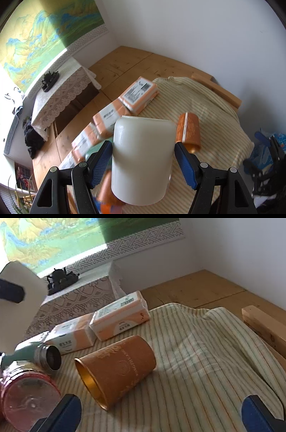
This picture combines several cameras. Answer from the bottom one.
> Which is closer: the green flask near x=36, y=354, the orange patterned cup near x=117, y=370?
orange patterned cup
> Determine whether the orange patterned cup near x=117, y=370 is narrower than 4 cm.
Nope
